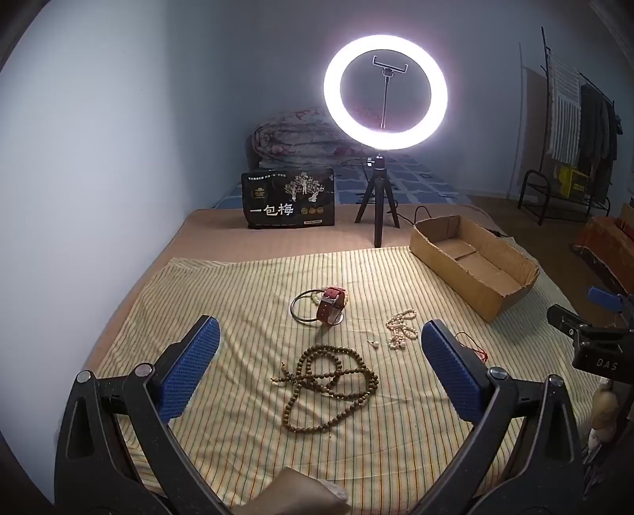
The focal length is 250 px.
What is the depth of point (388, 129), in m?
0.46
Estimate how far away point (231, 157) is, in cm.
103.0
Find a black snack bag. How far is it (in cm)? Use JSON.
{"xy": [291, 200], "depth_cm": 60.7}
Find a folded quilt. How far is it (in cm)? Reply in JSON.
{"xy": [293, 137], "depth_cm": 118.5}
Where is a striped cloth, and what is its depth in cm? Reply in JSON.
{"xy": [238, 285], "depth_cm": 44.0}
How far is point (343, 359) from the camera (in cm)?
30.4
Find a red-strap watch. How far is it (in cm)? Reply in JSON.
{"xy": [331, 305], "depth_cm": 33.1}
